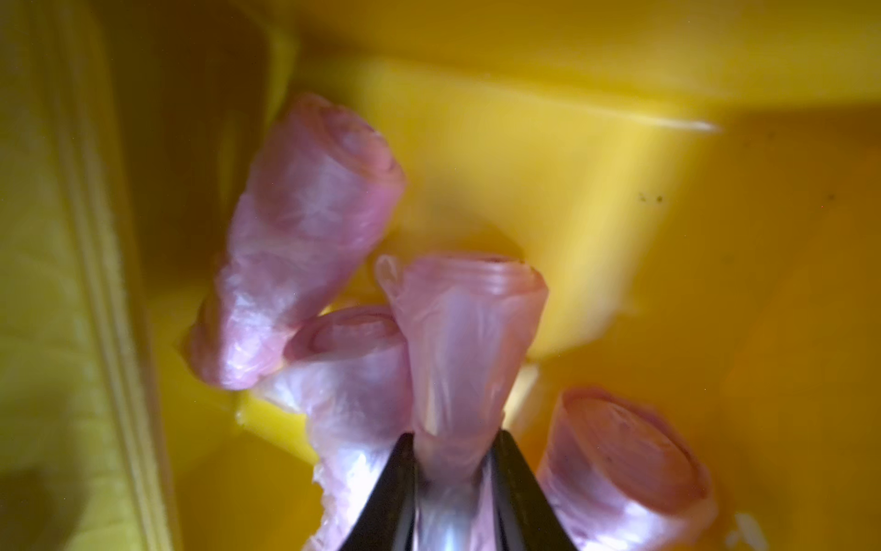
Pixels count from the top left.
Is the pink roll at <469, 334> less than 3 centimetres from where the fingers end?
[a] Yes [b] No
[b] No
